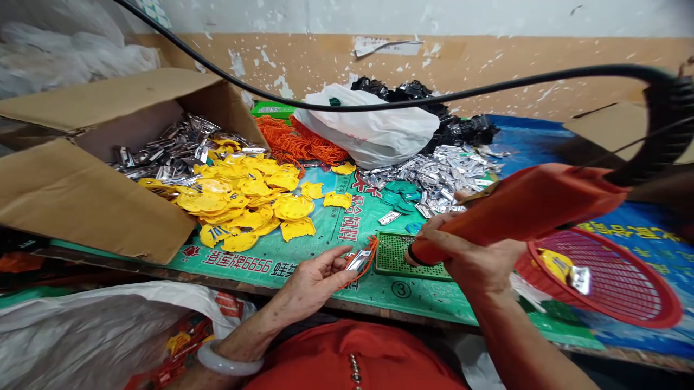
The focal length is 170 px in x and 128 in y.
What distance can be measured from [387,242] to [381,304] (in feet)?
0.412

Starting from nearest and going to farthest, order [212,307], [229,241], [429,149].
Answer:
[212,307] < [229,241] < [429,149]

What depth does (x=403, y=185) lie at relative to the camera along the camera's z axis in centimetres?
44.5

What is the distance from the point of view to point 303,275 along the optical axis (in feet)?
0.695

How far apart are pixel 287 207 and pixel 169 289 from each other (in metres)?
0.245

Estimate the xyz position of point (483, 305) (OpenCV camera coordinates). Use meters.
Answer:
(0.143, 0.142, 0.170)

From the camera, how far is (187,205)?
0.304m

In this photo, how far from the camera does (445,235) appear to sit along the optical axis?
16.1 cm

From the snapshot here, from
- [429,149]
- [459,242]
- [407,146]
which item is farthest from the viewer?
[429,149]

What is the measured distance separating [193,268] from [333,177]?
0.390 metres

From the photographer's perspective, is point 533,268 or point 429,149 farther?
point 429,149

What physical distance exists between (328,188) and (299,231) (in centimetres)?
17.2

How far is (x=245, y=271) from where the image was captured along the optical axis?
0.301 meters

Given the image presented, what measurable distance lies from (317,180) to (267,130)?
230 millimetres

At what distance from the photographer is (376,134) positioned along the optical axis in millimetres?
386

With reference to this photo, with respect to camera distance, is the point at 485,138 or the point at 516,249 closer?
the point at 516,249

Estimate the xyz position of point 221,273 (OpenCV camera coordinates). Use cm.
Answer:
(-20.4, 17.5, 29.7)

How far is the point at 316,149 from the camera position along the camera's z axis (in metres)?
0.465

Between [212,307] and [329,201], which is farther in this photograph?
[329,201]

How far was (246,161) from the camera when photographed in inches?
17.64

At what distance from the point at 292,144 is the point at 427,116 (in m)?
0.343

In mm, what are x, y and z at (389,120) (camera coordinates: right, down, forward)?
(106, -216, 363)

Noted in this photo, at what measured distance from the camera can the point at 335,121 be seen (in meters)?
0.400
